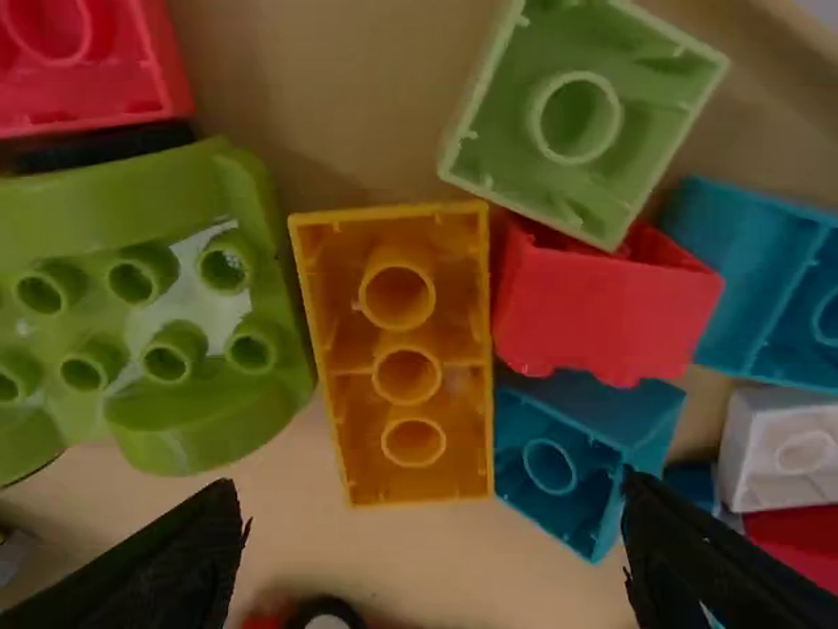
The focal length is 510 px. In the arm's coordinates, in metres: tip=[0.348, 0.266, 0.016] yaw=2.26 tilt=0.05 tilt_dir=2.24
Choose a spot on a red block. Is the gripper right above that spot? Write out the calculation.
Red block: at (596, 308)
Going straight down, the gripper lands at: (428, 455)
Offset right in the image: about 0.027 m
Offset up in the image: about 0.037 m
Image right, in the arm's axes = (cos(yaw), sin(yaw)) = (cos(2.26), sin(2.26)) = (-0.636, 0.772)
Image up, in the arm's axes = (-sin(yaw), cos(yaw)) = (-0.772, -0.636)
Move = offset right * image right + offset up * image up = 0.027 * (-0.636, 0.772) + 0.037 * (-0.772, -0.636) = (-0.046, -0.003) m
Target = tip + move = (0.348, 0.266) + (-0.046, -0.003) = (0.302, 0.263) m
Length of the move = sqrt((-0.046)^2 + (-0.003)^2) = 0.046 m
Lined up (within 0.02 m)? 0.046 >= 0.02, so no
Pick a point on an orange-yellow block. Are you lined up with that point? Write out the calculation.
Orange-yellow block: at (407, 355)
Going straight down, the gripper lands at: (428, 455)
Offset right in the image: about -0.003 m
Offset up in the image: about 0.021 m
Image right, in the arm's axes = (cos(yaw), sin(yaw)) = (cos(2.26), sin(2.26)) = (-0.636, 0.772)
Image up, in the arm's axes = (-sin(yaw), cos(yaw)) = (-0.772, -0.636)
Move = offset right * image right + offset up * image up = -0.003 * (-0.636, 0.772) + 0.021 * (-0.772, -0.636) = (-0.014, -0.016) m
Target = tip + move = (0.348, 0.266) + (-0.014, -0.016) = (0.334, 0.250) m
Length of the move = sqrt((-0.014)^2 + (-0.016)^2) = 0.021 m
Lined up (within 0.02 m)? 0.021 >= 0.02, so no
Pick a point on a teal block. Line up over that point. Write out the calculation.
Teal block: at (557, 447)
Going straight down, the gripper lands at: (428, 455)
Offset right in the image: about 0.030 m
Offset up in the image: about -0.005 m
Image right, in the arm's axes = (cos(yaw), sin(yaw)) = (cos(2.26), sin(2.26)) = (-0.636, 0.772)
Image up, in the arm's axes = (-sin(yaw), cos(yaw)) = (-0.772, -0.636)
Move = offset right * image right + offset up * image up = 0.030 * (-0.636, 0.772) + (-0.005) * (-0.772, -0.636) = (-0.015, 0.026) m
Target = tip + move = (0.348, 0.266) + (-0.015, 0.026) = (0.333, 0.292) m
Length of the move = sqrt((-0.015)^2 + 0.026^2) = 0.030 m
Already lined up (within 0.02 m)? 0.030 >= 0.02, so no
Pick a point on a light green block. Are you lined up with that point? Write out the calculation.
Light green block: at (583, 118)
Going straight down, the gripper lands at: (428, 455)
Offset right in the image: about 0.026 m
Offset up in the image: about 0.066 m
Image right, in the arm's axes = (cos(yaw), sin(yaw)) = (cos(2.26), sin(2.26)) = (-0.636, 0.772)
Image up, in the arm's axes = (-sin(yaw), cos(yaw)) = (-0.772, -0.636)
Move = offset right * image right + offset up * image up = 0.026 * (-0.636, 0.772) + 0.066 * (-0.772, -0.636) = (-0.067, -0.022) m
Target = tip + move = (0.348, 0.266) + (-0.067, -0.022) = (0.281, 0.244) m
Length of the move = sqrt((-0.067)^2 + (-0.022)^2) = 0.071 m
Lined up (within 0.02 m)? 0.071 >= 0.02, so no
